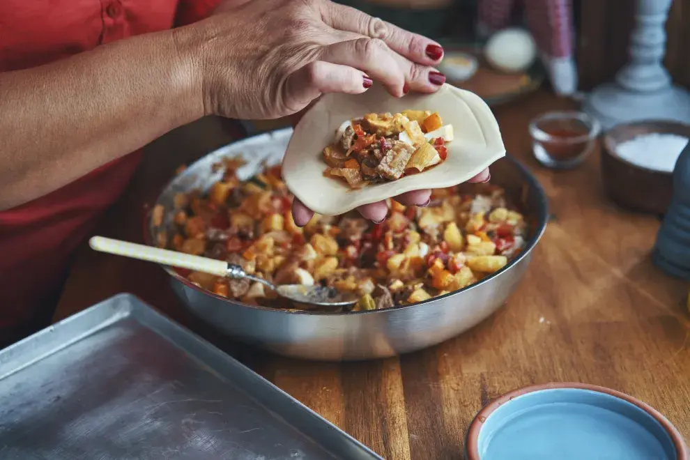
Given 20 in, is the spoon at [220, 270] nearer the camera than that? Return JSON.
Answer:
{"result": false}
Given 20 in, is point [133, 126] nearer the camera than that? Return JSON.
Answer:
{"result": false}
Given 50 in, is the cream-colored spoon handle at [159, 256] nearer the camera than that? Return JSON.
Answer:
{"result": true}
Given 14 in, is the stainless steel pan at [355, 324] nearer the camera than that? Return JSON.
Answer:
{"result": false}
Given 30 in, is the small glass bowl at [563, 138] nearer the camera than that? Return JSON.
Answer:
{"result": false}
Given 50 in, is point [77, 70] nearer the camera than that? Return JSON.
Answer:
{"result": true}
